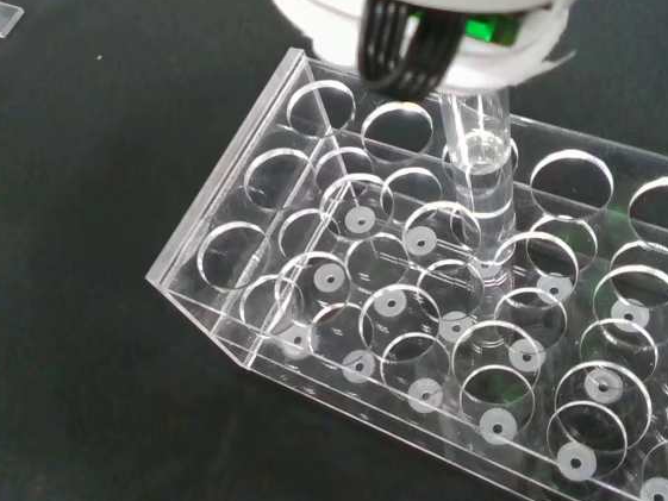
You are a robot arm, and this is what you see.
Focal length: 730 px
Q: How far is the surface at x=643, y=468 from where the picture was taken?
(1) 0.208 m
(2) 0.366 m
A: 1
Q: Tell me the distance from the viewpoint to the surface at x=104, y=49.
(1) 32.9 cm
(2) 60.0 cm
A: 1
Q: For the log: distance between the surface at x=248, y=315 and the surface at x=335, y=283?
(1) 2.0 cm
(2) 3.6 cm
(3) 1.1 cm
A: 2
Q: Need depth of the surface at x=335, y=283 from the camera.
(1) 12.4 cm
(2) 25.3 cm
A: 2
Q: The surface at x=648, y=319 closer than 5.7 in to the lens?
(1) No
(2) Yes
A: 1
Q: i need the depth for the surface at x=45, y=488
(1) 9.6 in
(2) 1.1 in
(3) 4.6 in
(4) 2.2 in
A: 1
